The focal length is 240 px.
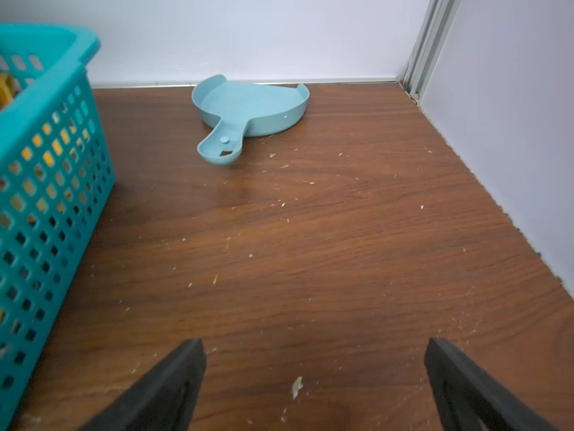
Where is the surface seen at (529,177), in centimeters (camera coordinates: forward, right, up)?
(24.0, 25.4, 3.7)

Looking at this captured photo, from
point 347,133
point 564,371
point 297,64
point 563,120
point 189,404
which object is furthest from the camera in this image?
point 297,64

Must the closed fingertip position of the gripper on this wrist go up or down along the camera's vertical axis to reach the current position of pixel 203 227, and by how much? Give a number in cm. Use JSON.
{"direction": "up", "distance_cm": 4.1}

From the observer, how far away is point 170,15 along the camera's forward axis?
1.098 feet

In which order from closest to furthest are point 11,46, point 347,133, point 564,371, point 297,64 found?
point 564,371 → point 11,46 → point 347,133 → point 297,64

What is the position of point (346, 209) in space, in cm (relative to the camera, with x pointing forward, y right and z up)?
(23.3, 5.9, 0.5)

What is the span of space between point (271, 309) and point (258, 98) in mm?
298

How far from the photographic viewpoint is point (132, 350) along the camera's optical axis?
160 millimetres

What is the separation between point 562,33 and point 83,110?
41.5 centimetres

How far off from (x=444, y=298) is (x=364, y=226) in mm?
81

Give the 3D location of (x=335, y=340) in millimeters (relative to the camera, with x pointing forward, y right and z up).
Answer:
(163, 34, -79)

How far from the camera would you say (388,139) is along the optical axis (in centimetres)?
32.4

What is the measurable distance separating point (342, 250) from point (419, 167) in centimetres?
16.2

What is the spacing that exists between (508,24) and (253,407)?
427mm

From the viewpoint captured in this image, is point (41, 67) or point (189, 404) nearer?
point (189, 404)

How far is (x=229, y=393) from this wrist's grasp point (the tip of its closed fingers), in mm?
80

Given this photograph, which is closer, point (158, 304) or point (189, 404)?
point (189, 404)

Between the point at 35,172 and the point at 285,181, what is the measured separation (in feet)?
0.594

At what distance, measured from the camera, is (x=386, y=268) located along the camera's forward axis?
0.641ft

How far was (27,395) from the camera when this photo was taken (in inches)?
5.71

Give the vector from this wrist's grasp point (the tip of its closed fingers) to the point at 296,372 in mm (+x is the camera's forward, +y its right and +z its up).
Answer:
(57, 1, -42)

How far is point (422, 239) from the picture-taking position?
0.705 feet

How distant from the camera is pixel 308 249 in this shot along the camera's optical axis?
20.5cm

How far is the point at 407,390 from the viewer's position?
0.477 feet

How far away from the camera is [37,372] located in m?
0.152

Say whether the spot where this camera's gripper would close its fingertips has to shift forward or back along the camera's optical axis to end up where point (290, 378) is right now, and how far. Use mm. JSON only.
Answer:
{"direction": "forward", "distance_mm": 55}
